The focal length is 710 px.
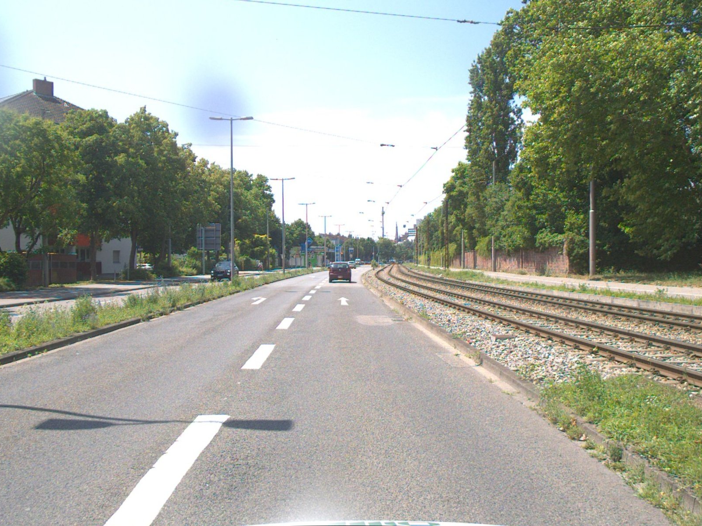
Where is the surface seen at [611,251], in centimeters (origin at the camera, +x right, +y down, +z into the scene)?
(1591, -66, 4334)

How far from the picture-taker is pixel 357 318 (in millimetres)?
19595

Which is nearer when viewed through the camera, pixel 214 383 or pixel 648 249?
pixel 214 383

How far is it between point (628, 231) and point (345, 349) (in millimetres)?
31831

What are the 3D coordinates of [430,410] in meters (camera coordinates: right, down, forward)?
(0.83, 1.47, 7.38)

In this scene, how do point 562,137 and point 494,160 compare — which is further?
point 494,160

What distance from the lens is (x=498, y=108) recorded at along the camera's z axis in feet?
232

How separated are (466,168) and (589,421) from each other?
221ft

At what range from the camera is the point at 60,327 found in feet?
43.8

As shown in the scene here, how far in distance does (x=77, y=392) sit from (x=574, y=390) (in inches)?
220

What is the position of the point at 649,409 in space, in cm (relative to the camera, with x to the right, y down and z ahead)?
(256, 119, 609)

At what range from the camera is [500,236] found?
65.6 meters

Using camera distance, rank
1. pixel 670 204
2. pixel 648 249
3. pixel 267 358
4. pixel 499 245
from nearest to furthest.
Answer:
1. pixel 267 358
2. pixel 670 204
3. pixel 648 249
4. pixel 499 245

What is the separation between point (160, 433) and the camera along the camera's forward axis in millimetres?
6226

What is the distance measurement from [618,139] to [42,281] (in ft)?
125

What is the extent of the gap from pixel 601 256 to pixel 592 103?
12.8 m

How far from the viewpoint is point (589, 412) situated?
21.8 feet

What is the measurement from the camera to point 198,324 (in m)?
17.4

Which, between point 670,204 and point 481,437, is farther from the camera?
point 670,204

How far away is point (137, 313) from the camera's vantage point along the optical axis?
18466mm

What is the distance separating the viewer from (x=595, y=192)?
46374 mm

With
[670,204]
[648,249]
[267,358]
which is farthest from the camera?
[648,249]

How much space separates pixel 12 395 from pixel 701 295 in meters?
19.8
